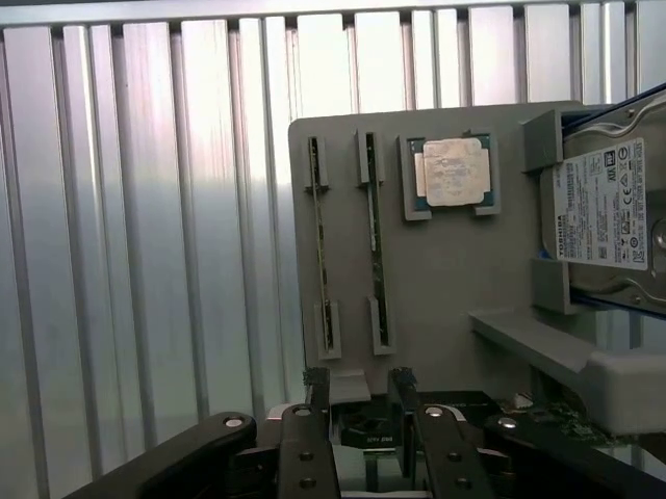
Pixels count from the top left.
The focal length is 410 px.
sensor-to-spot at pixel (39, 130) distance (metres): 0.28
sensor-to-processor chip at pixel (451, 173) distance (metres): 0.27
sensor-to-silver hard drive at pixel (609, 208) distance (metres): 0.21
